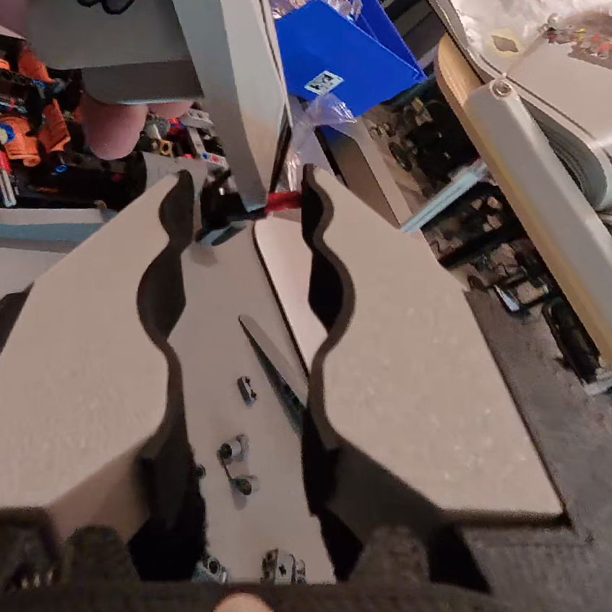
The distance from the camera to the spot at pixel 329,32 is 0.507 metres.
Looking at the spot at pixel 271,117 and the spot at pixel 235,415, the camera sits closer to the spot at pixel 271,117.
Relative to the camera, the red pin near 283,199 sits at a depth of 0.141 metres.
The offset in depth of the spot at pixel 499,327 relative to the spot at pixel 454,541 is 0.023 metres.
